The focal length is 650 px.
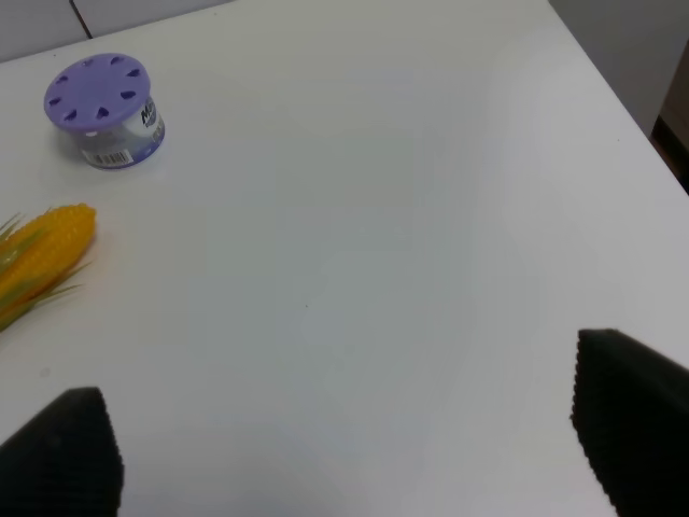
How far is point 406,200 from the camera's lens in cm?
44.5

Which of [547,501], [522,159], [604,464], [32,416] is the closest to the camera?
[604,464]

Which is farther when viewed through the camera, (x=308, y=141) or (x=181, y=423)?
(x=308, y=141)

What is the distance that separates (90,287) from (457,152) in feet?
0.88

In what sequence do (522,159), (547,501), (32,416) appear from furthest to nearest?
(522,159) → (32,416) → (547,501)

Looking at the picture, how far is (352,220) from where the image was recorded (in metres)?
0.44

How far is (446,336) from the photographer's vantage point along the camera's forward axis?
1.227 ft

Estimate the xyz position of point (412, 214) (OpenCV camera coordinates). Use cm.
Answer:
(4.8, -3.2, 43.7)

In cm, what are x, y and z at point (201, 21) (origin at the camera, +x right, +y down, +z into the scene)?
(-13.3, -22.8, 61.8)

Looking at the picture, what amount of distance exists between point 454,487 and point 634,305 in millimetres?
151

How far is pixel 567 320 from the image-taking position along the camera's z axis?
14.68 inches

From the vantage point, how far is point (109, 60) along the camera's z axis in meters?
0.48

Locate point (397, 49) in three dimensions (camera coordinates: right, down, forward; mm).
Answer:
(47, -183, 558)

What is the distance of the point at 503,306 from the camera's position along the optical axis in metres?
0.38

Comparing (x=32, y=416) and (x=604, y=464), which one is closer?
(x=604, y=464)

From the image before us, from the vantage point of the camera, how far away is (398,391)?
0.36m

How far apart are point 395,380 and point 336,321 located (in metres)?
0.05

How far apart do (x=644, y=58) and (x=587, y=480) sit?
67.4 centimetres

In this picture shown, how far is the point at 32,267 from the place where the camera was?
16.32 inches

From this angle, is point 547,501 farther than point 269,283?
No

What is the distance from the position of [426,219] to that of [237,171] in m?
0.15

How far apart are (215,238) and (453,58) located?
0.836 feet

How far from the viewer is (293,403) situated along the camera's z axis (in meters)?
0.36
